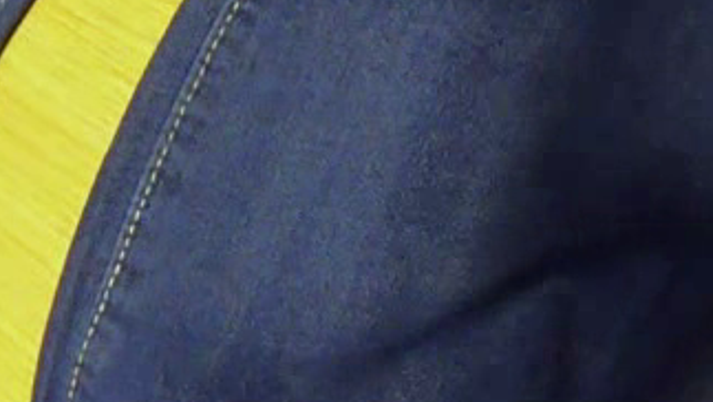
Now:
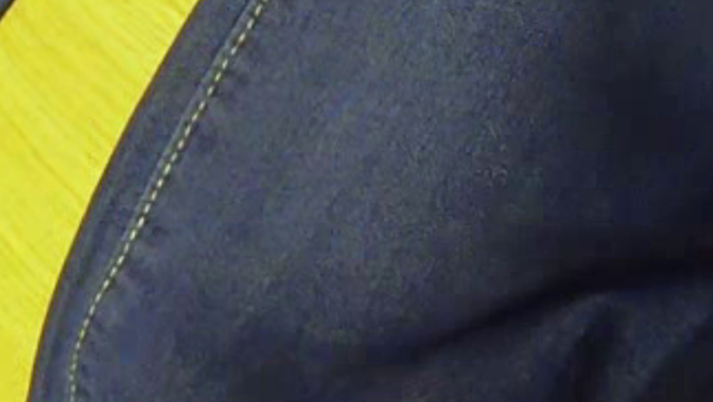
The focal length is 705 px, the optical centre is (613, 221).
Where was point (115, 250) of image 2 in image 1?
[96, 299]
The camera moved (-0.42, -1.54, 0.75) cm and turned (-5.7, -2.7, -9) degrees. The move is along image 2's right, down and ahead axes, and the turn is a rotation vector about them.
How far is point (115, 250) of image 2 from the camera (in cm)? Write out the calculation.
In image 1: (96, 299)
Lens distortion: too large to triangulate
Depth by eye ≈ 12.9 cm
